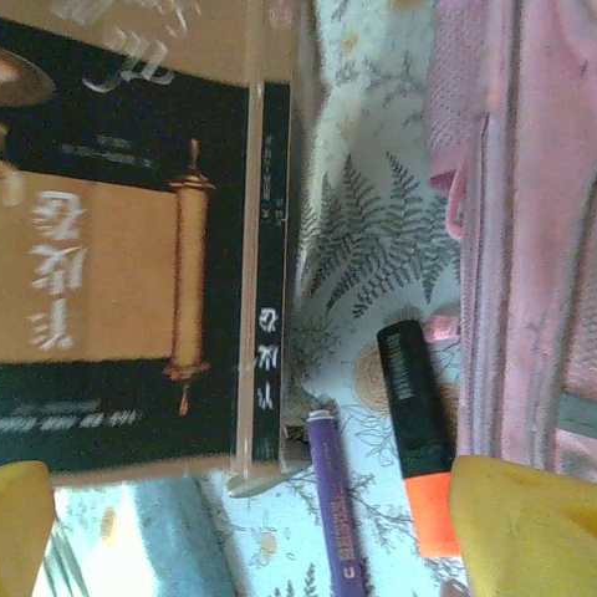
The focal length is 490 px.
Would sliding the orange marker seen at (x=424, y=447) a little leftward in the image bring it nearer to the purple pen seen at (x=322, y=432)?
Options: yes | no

yes

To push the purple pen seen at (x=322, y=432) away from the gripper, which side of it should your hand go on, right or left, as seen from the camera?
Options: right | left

left

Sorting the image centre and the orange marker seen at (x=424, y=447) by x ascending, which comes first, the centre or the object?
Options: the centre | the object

the centre

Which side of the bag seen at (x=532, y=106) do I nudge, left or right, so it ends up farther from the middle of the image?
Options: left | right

left

